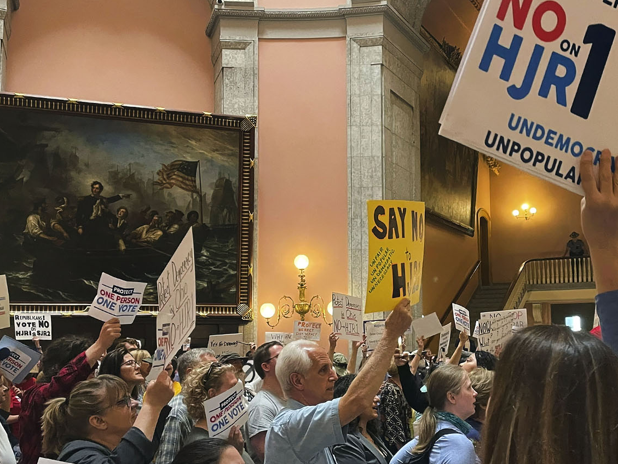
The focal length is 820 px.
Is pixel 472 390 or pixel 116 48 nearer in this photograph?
pixel 472 390

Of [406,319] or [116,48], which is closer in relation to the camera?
[406,319]

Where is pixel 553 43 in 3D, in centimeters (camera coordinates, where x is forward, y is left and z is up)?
(203, -61, 47)

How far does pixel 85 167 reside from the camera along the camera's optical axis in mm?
14336

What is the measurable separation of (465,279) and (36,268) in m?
12.0

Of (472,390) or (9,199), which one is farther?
(9,199)

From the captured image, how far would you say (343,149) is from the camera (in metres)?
15.6

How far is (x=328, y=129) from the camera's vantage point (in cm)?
1567

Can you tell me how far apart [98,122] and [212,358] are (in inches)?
366

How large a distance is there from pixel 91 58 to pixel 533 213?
13.5m

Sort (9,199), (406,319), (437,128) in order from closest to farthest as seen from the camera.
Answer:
(406,319)
(9,199)
(437,128)

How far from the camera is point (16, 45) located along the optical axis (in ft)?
50.2

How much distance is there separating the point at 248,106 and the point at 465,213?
28.4ft

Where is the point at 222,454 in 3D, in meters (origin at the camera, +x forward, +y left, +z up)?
(2.73, 0.29, -0.74)

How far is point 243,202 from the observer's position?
15058 millimetres

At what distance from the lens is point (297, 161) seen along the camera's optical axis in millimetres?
15577

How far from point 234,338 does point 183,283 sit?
265cm

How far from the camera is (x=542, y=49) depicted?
6.61 feet

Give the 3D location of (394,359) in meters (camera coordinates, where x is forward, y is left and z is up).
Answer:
(6.62, -0.70, -1.04)

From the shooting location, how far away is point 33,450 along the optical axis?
4428 mm

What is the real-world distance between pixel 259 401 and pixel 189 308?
0.76 m

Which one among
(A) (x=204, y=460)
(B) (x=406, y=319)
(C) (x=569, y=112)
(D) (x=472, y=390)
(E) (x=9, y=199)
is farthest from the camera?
(E) (x=9, y=199)

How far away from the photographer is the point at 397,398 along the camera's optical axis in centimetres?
578
